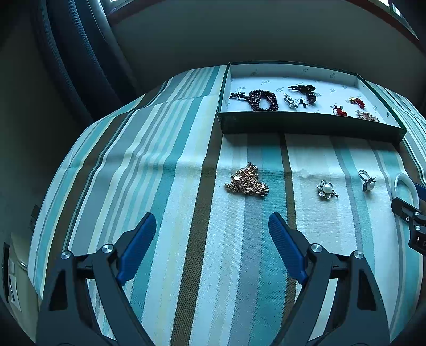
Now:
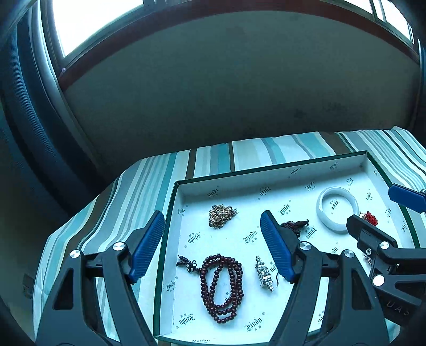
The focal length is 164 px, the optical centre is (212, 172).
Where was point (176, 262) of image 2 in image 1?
[228, 97]
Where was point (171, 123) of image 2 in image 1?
[210, 55]
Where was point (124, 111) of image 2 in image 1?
[170, 43]
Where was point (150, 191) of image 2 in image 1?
[201, 80]
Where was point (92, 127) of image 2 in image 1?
[135, 56]
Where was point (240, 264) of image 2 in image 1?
[274, 95]
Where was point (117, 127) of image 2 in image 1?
[161, 56]
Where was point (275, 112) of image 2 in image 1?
[296, 60]
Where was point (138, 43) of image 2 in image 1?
out of view
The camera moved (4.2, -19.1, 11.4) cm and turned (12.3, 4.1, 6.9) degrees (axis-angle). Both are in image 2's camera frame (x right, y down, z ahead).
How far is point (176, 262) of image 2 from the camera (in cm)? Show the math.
Match in image 1: (228, 97)
Lens distortion: too large to triangulate
Estimated depth ≈ 18.3 cm
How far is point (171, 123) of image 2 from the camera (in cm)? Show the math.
Match in image 1: (210, 55)
Lens distortion: too large to triangulate
Estimated depth ≈ 58.0 cm
